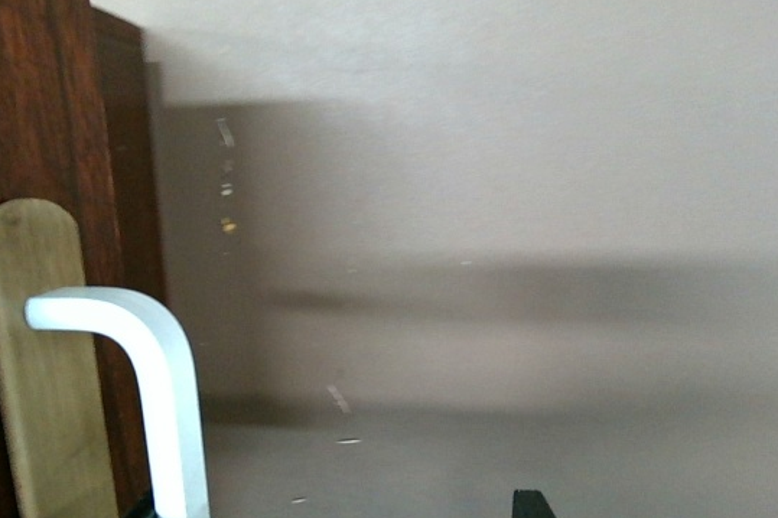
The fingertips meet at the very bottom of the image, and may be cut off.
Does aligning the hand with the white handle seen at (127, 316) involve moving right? no
